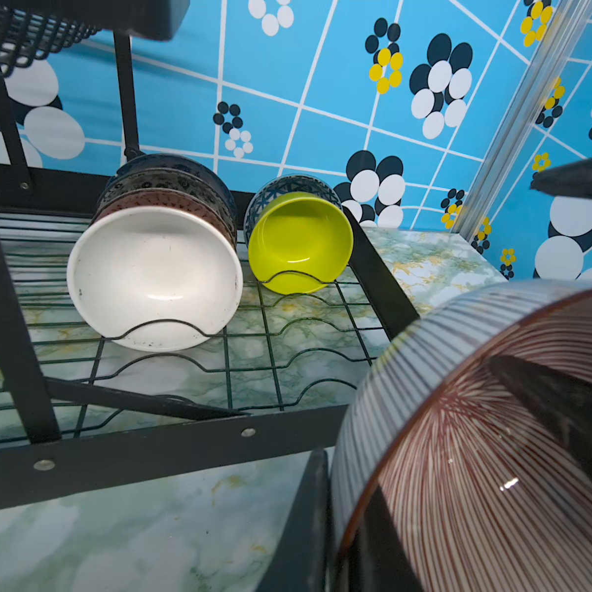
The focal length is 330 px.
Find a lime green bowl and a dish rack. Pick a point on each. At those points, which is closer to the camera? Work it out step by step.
Lime green bowl: at (303, 235), depth ≈ 38.5 cm
Dish rack: at (17, 391), depth ≈ 13.5 cm
Compare the depths: 13.5 < 38.5
Answer: dish rack
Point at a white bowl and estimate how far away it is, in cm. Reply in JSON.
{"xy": [155, 266], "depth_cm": 28.5}
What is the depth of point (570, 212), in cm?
53.5
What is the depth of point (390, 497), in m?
0.109
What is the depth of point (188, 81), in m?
0.405
